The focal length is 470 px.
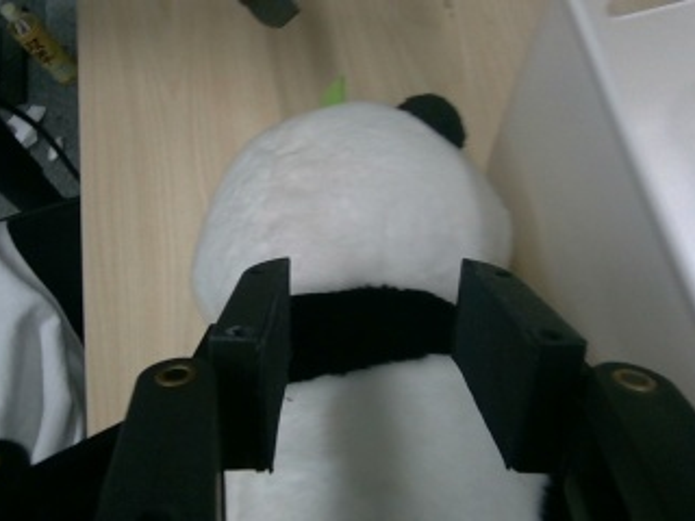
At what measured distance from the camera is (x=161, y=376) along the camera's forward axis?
2.63 inches

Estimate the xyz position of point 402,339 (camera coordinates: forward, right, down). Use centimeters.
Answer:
(14.6, 1.7, 2.4)

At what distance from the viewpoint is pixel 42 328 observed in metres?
0.33

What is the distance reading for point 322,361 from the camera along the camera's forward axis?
0.14 metres

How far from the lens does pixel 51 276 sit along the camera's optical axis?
368 mm

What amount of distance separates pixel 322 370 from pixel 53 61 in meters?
1.26

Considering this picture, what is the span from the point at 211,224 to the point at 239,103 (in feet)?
0.49

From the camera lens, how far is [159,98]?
1.036 feet

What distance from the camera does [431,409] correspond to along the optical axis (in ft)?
0.42

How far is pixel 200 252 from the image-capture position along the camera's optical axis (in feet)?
0.63

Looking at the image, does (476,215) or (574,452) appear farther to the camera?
(476,215)

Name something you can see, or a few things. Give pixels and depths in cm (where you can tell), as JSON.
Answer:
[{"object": "white bin", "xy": [539, 196]}, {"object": "plush", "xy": [346, 196], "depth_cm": 16.7}]

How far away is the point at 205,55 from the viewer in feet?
1.06

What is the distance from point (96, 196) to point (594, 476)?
309mm

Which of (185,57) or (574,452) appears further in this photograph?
(185,57)

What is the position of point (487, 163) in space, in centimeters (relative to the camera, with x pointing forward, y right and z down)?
(28.6, 8.3, -5.8)

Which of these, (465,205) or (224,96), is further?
(224,96)

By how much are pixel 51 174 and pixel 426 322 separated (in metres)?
1.21
